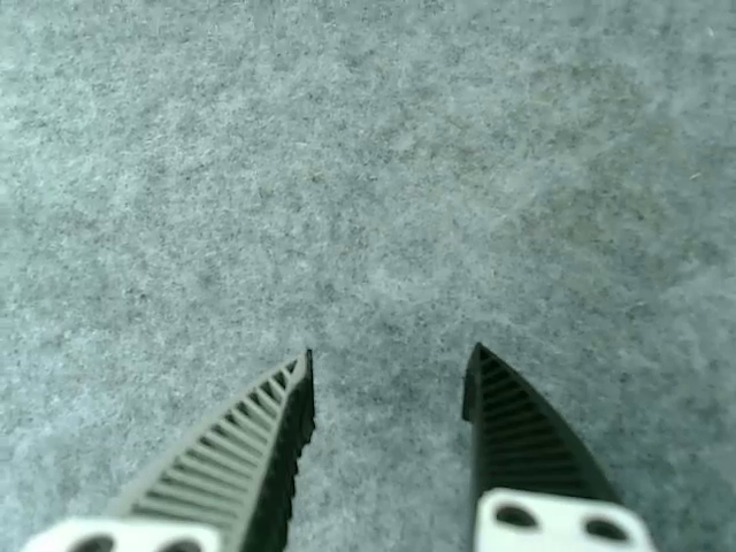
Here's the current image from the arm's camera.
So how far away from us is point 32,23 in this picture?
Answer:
~8.7 inches.
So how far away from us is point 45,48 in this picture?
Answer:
~8.6 inches.
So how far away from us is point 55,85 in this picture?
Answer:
~8.5 inches.
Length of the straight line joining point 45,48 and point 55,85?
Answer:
~0.7 inches.
